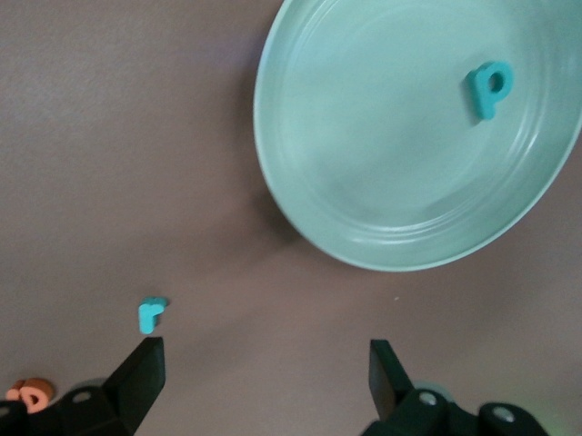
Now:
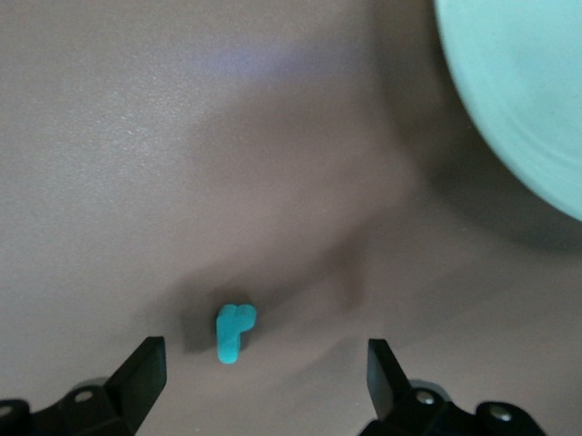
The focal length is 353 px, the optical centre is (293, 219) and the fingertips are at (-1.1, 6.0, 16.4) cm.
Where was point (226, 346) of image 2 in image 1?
[145, 323]
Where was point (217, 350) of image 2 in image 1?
[139, 325]
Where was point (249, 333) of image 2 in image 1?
[161, 315]
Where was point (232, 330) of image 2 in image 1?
[149, 313]
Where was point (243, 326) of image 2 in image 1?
[156, 311]
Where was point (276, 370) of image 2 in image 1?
[180, 336]
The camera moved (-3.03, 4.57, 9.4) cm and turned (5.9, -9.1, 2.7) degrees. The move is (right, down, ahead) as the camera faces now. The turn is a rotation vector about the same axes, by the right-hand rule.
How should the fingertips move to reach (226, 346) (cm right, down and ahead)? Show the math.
Same point in image 1: (145, 323)
Lens distortion: small, but the shift is too small to rely on once the turn is undone
Depth by eye ≈ 15.4 cm
Right of the camera = (x - centre x) · depth / focal length = (226 - 293) · 15.4 / 353 = -2.9 cm
Down from the camera = (y - centre y) · depth / focal length = (346 - 219) · 15.4 / 353 = 5.5 cm
From the fingertips = (right, down, depth) - fingertips = (-2.9, 5.5, 15.4) - (-1.1, 6.0, 16.4) = (-1.8, -0.5, -1.0) cm
Would closing now pinch that exact spot? yes
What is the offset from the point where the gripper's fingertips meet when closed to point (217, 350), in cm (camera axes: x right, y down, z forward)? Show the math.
Same point in image 1: (139, 325)
Lens distortion: small
Corrected for the turn = (139, 325) rotated by (-5.9, 9.1, -2.7) degrees = (203, 365)
Disparity in y = 365 - 350 = 15 px
Pixels from centre = 365 - 219 = 146 px
Depth = (focal length · move down - pixels from centre · move ahead) / disparity = (353 · 4.57 - 146 · 9.4) / 15 = (1613.21 - 1372.4) / 15 = 240.81 / 15 = 16.1 cm
Right of the camera = (x - centre x) · depth / focal length = (217 - 293) · 16.1 / 353 = -3.5 cm
Down from the camera = (y - centre y) · depth / focal length = (350 - 219) · 16.1 / 353 = 6.0 cm
From the fingertips = (right, down, depth) - fingertips = (-3.5, 6.0, 16.1) - (-1.1, 6.0, 16.4) = (-2.4, 0.0, -0.3) cm
Would closing now pinch that exact spot? maybe
